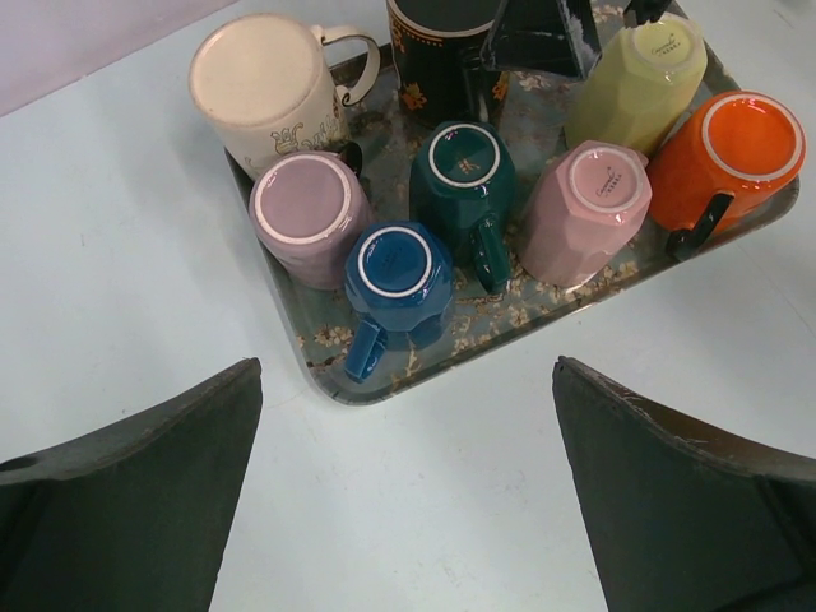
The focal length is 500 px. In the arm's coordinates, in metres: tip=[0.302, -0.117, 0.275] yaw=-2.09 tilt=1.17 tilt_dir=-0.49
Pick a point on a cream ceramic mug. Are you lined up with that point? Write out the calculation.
Cream ceramic mug: at (268, 94)
Going straight down, the gripper lands at: (432, 422)
Offset right in the picture ≈ -0.110 m
Offset up in the picture ≈ 0.222 m
Picture right, in the arm's axes = (cos(yaw), sin(yaw)) = (cos(-2.09), sin(-2.09)) = (-0.496, -0.868)
Picture up, in the arm's axes = (-sin(yaw), cos(yaw)) = (0.868, -0.496)
Move = offset right · picture right + offset up · picture up = -0.110 · (-0.496, -0.868) + 0.222 · (0.868, -0.496) = (0.247, -0.015) m
Target = tip + move = (0.302, -0.117) + (0.247, -0.015) = (0.549, -0.132) m
Distance to move = √(0.247² + (-0.015)²) = 0.247 m
Lined up (within 0.02 m)? 0.247 ≥ 0.02, so no
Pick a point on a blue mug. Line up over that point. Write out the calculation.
Blue mug: at (398, 267)
Going straight down, the gripper lands at: (432, 422)
Offset right in the picture ≈ -0.017 m
Offset up in the picture ≈ 0.090 m
Picture right, in the arm's axes = (cos(yaw), sin(yaw)) = (cos(-2.09), sin(-2.09)) = (-0.496, -0.868)
Picture up, in the arm's axes = (-sin(yaw), cos(yaw)) = (0.868, -0.496)
Move = offset right · picture right + offset up · picture up = -0.017 · (-0.496, -0.868) + 0.090 · (0.868, -0.496) = (0.087, -0.030) m
Target = tip + move = (0.302, -0.117) + (0.087, -0.030) = (0.389, -0.147) m
Distance to move = √(0.087² + (-0.030)²) = 0.092 m
Lined up already (within 0.02 m)? 0.092 ≥ 0.02, so no
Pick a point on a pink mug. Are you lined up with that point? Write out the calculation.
Pink mug: at (588, 204)
Going straight down, the gripper lands at: (432, 422)
Offset right in the picture ≈ 0.105 m
Offset up in the picture ≈ 0.128 m
Picture right, in the arm's axes = (cos(yaw), sin(yaw)) = (cos(-2.09), sin(-2.09)) = (-0.496, -0.868)
Picture up, in the arm's axes = (-sin(yaw), cos(yaw)) = (0.868, -0.496)
Move = offset right · picture right + offset up · picture up = 0.105 · (-0.496, -0.868) + 0.128 · (0.868, -0.496) = (0.059, -0.155) m
Target = tip + move = (0.302, -0.117) + (0.059, -0.155) = (0.361, -0.272) m
Distance to move = √(0.059² + (-0.155)²) = 0.166 m
Lined up (within 0.02 m)? 0.166 ≥ 0.02, so no
